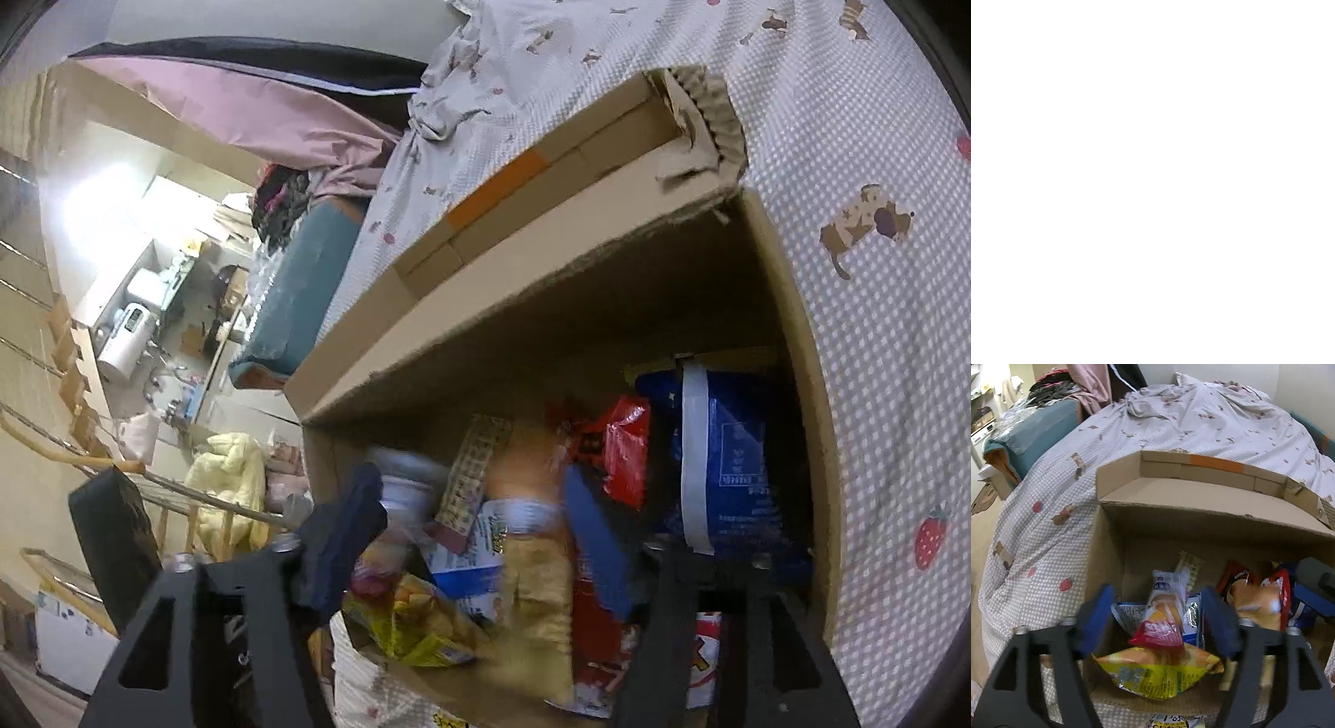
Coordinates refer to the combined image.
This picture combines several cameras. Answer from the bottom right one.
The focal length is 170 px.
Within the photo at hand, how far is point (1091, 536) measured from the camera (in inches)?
5.02

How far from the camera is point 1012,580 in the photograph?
0.252 meters

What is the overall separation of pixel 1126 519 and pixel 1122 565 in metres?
0.072

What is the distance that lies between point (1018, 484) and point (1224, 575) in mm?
432

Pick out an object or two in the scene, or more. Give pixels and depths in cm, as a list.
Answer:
- yellow snack bag (1156, 678): 10.5 cm
- cardboard box (1111, 565): 17.2 cm

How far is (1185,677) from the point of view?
0.103m

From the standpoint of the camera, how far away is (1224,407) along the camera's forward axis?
2.219 ft

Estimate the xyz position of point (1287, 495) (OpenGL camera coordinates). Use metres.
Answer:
(0.254, 0.096, -0.244)

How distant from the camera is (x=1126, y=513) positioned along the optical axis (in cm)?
14.7

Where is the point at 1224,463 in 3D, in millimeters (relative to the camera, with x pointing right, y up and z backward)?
(123, 144, -256)

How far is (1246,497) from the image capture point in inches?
7.60

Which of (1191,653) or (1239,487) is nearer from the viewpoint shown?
(1191,653)

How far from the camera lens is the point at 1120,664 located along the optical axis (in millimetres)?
102

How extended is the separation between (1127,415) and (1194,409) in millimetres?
331

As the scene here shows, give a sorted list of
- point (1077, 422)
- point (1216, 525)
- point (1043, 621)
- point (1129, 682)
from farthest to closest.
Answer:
1. point (1077, 422)
2. point (1043, 621)
3. point (1216, 525)
4. point (1129, 682)

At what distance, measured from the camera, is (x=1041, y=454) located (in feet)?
1.050

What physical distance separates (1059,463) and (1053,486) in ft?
0.224

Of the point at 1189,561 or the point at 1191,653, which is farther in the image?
the point at 1189,561
